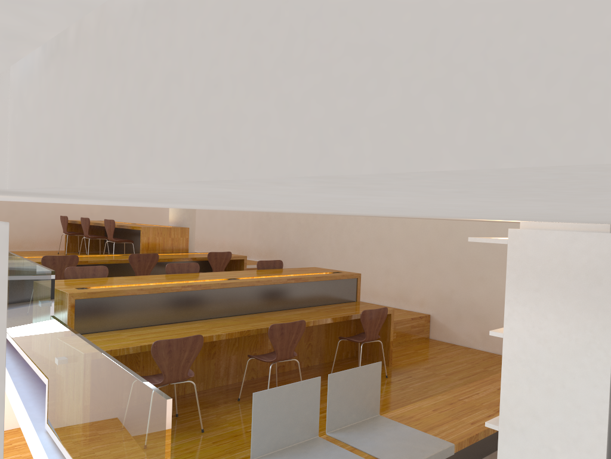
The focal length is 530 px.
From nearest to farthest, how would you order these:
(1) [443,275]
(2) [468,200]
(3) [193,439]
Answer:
1. (2) [468,200]
2. (3) [193,439]
3. (1) [443,275]

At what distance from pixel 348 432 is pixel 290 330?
53.0 inches

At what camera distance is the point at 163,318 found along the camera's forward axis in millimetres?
4349

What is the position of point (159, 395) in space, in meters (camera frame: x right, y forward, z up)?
(-0.62, 2.23, -0.70)

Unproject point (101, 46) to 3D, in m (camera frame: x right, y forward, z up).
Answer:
(-0.11, 0.29, 0.10)

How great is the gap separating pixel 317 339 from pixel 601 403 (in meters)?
4.00

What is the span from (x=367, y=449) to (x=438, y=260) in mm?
4417

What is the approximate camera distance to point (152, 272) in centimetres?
761

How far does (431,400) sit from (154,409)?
79.2 inches

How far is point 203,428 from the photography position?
378cm

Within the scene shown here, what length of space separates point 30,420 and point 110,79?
4.38 metres

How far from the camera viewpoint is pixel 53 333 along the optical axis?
3.64m

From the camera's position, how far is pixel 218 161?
205 millimetres

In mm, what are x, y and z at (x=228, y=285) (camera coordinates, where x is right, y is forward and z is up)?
(-694, 4752, -501)

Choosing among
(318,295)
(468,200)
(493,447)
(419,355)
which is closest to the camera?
(468,200)

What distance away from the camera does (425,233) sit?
7.02m

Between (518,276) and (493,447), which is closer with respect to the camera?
(518,276)

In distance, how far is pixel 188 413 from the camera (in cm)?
404

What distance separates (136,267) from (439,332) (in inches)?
154

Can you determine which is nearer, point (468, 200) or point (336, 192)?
point (336, 192)

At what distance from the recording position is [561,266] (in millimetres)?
1710

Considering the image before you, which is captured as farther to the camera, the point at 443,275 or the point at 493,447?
the point at 443,275

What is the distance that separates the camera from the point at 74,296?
12.6ft
